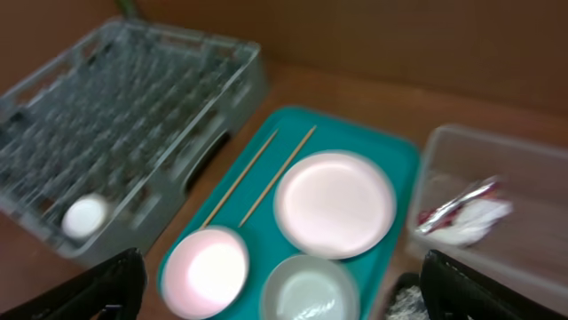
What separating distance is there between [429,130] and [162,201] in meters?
0.50

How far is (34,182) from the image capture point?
0.57 m

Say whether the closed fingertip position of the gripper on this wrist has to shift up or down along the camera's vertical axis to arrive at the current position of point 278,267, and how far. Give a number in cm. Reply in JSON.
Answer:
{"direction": "down", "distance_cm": 11.3}

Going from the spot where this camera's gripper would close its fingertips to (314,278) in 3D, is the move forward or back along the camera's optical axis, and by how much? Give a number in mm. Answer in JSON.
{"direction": "forward", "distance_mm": 310}

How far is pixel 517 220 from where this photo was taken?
420 mm

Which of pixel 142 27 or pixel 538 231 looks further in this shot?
pixel 142 27

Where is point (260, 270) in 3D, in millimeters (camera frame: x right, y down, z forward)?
(-32, 168, 431)

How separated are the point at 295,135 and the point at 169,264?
32.2cm

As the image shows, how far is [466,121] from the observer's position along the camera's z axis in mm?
544

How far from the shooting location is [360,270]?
1.349 feet

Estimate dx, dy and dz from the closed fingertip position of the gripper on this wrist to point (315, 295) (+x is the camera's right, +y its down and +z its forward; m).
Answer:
(0.047, 0.152, 0.298)

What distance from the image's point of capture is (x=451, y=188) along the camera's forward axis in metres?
0.46

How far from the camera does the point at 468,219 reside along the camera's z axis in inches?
16.01

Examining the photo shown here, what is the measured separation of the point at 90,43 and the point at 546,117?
103.6 cm

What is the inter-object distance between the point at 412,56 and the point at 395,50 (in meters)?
0.04

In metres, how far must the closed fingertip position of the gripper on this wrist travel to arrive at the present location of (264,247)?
0.37

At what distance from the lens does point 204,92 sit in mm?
664

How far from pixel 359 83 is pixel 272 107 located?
20.4 centimetres

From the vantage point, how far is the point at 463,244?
0.40 metres

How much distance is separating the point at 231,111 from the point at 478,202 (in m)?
0.44

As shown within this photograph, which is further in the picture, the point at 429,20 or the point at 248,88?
the point at 248,88

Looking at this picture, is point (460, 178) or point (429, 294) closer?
point (429, 294)

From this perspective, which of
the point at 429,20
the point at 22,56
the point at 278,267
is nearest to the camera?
the point at 278,267

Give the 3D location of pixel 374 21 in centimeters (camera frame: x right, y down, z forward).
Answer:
(17.7, -26.0, 54.3)

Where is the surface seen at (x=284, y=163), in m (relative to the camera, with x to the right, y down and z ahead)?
(0.006, 0.008, 0.542)

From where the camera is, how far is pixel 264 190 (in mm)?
510

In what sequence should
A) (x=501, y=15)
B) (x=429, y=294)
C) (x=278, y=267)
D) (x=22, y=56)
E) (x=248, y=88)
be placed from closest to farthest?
(x=429, y=294) → (x=278, y=267) → (x=501, y=15) → (x=248, y=88) → (x=22, y=56)
